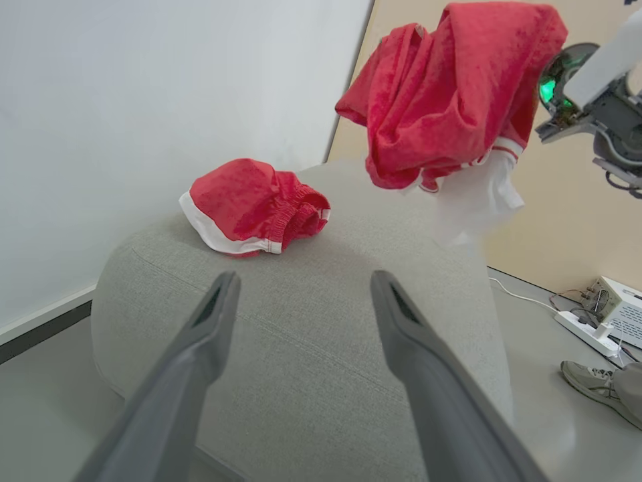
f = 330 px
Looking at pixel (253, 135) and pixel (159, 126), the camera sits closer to pixel (159, 126).
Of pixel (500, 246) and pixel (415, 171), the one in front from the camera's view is pixel (415, 171).
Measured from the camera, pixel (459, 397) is sixty-four millimetres away.
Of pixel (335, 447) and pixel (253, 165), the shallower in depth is pixel (335, 447).
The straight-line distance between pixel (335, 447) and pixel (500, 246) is one thousand four hundred sixty-three millimetres.
